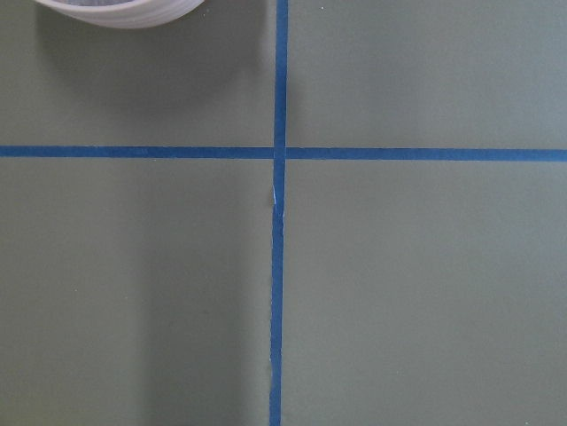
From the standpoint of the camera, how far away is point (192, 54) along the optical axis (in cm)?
35.7

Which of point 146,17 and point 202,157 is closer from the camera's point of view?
point 146,17

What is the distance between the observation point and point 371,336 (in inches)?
13.84

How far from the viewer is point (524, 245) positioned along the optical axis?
1.140 feet

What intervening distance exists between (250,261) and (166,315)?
0.285 ft

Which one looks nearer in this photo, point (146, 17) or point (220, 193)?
point (146, 17)

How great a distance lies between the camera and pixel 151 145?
14.11 inches

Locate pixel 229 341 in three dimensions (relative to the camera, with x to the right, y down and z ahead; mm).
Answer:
(-48, 112, 356)

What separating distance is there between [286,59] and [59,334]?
1.025 feet

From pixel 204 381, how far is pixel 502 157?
32.1cm

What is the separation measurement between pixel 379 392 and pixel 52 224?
320 mm

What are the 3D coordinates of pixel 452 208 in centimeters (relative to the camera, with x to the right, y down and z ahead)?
(14.3, -0.3, 35.0)

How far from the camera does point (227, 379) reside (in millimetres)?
356

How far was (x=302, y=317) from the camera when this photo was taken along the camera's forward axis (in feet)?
1.16

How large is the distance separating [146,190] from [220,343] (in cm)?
14.8

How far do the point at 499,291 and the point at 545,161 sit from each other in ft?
0.39

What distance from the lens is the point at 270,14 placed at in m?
0.35

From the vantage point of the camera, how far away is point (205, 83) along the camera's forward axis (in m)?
0.36

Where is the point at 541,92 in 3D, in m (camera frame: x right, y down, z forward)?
(0.218, -0.101, 0.347)

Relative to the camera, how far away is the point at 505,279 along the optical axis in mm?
348
